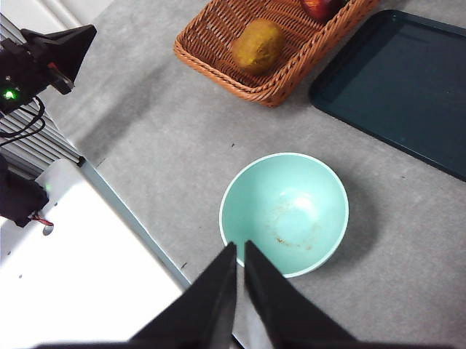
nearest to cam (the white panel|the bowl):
the bowl
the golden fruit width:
70 mm
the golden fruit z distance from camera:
401 mm
